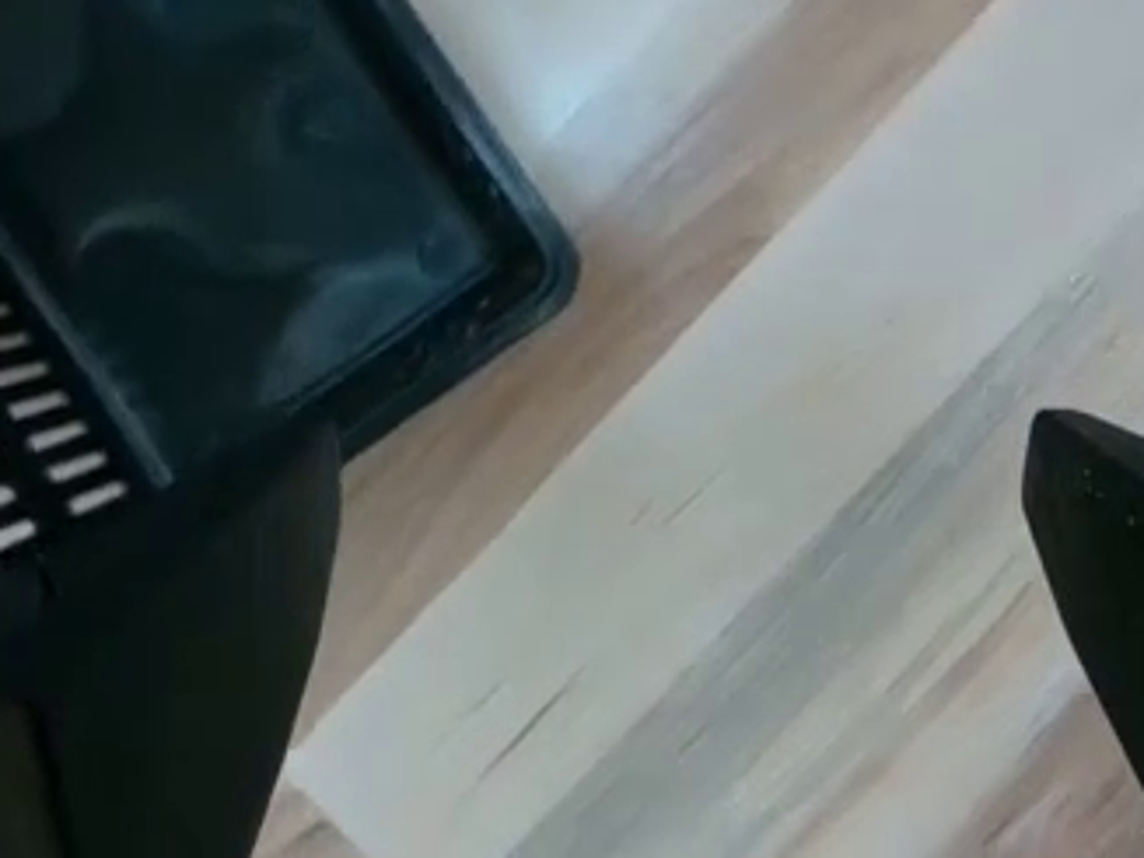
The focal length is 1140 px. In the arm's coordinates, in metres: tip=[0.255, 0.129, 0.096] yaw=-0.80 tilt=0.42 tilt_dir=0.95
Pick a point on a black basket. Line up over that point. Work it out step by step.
Black basket: at (113, 204)
Going straight down, the gripper lands at: (678, 406)
Gap right in the picture ≈ -0.112 m
Gap up in the picture ≈ 0.039 m
Picture right, in the arm's axes = (cos(yaw), sin(yaw)) = (cos(-0.80), sin(-0.80)) = (0.697, -0.717)
Picture up, in the arm's axes = (-sin(yaw), cos(yaw)) = (0.717, 0.697)
Move = gap right × picture right + gap up × picture up = -0.112 × (0.697, -0.717) + 0.039 × (0.717, 0.697) = (-0.050, 0.107) m
Goal = tip + move = (0.255, 0.129) + (-0.050, 0.107) = (0.205, 0.236) m
Distance to move = √((-0.050)² + 0.107²) = 0.118 m
Lined up before the move (within 0.02 m)? 0.118 ≥ 0.02, so no
